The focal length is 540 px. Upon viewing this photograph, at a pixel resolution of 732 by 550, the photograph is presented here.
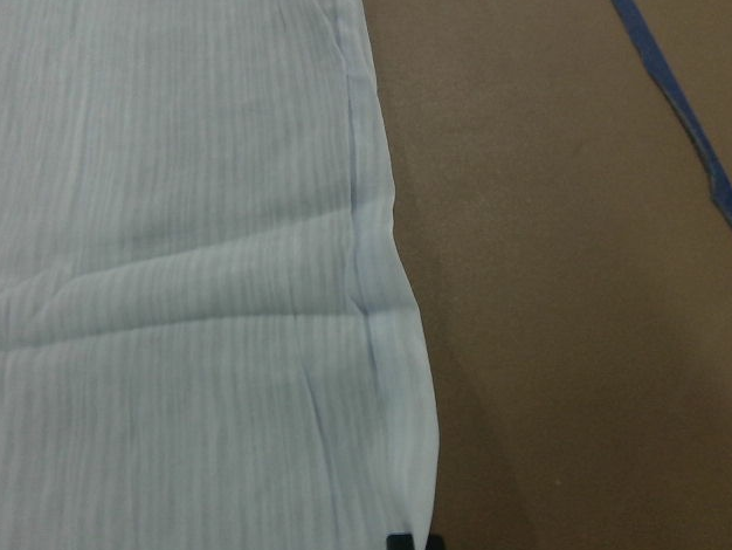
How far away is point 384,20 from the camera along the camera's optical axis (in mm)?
253

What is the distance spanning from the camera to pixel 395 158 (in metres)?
0.218

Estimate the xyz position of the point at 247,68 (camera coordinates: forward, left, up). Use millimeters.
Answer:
(245, 54, 94)

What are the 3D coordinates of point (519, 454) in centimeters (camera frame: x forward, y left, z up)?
(16.6, -4.7, -5.5)

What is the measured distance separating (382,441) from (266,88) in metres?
0.160

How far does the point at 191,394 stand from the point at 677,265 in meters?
0.173

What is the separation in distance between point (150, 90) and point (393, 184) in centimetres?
12.4

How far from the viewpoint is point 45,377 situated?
190 millimetres

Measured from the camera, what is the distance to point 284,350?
18.5 centimetres

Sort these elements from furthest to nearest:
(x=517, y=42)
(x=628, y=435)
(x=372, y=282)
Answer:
(x=517, y=42), (x=372, y=282), (x=628, y=435)

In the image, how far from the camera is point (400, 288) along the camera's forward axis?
0.189m

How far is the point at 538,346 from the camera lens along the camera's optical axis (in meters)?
0.180

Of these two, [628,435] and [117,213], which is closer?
[628,435]

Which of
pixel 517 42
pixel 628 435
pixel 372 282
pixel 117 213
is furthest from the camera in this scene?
pixel 517 42

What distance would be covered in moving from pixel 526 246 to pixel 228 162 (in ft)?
0.406

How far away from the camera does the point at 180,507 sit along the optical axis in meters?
0.167

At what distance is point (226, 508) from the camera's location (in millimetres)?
166

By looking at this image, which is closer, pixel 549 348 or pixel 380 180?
pixel 549 348

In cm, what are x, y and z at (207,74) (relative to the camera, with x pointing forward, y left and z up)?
(24.6, 7.2, 9.1)

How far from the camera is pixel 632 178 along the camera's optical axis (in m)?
0.205

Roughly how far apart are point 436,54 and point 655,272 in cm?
13.1

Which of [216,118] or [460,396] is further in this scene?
[216,118]
